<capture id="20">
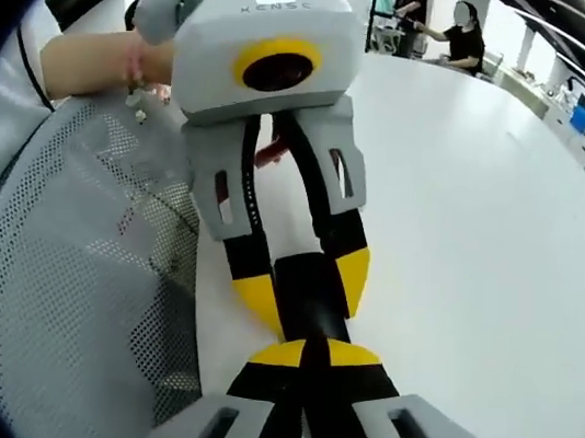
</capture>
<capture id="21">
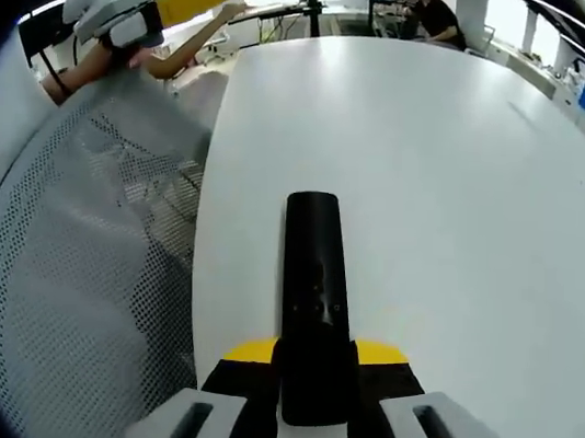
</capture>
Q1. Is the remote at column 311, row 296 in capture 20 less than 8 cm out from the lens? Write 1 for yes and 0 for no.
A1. 0

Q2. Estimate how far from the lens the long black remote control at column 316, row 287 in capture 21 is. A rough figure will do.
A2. 11 cm

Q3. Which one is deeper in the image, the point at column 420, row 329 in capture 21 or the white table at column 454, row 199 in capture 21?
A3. the white table at column 454, row 199 in capture 21

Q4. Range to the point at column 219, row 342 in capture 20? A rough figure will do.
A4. 13 cm

